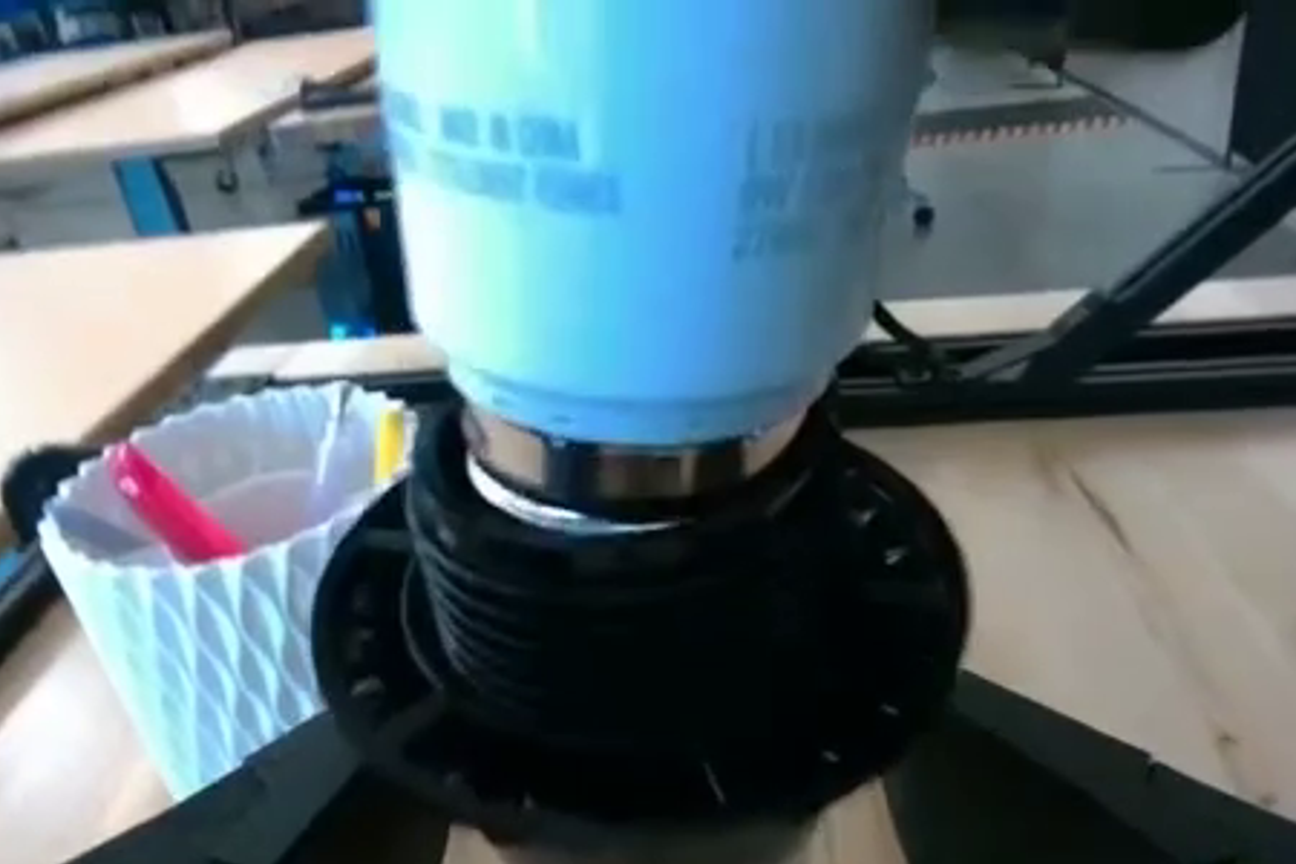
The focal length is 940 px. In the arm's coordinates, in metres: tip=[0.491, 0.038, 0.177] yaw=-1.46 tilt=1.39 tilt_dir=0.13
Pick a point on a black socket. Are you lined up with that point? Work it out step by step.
Black socket: pixel (646, 649)
Where the gripper would land if lowered straight down: below the image
Error right in the image ≈ -0.002 m
Error up in the image ≈ -0.026 m, after correcting for the viewing angle (in raw pixels, the point is above the landing spot)
Image right, in the arm's axes = (cos(yaw), sin(yaw)) = (cos(-1.46), sin(-1.46)) = (0.111, -0.994)
Image up, in the arm's axes = (-sin(yaw), cos(yaw)) = (0.994, 0.111)
Move = error right × image right + error up × image up = -0.002 × (0.111, -0.994) + (-0.026) × (0.994, 0.111) = (-0.026, -0.001) m
Target = tip + move = (0.491, 0.038) + (-0.026, -0.001) = (0.465, 0.037) m
Distance to move = √((-0.026)² + (-0.001)²) = 0.026 m
Lined up (within 0.02 m)? 0.026 ≥ 0.02, so no
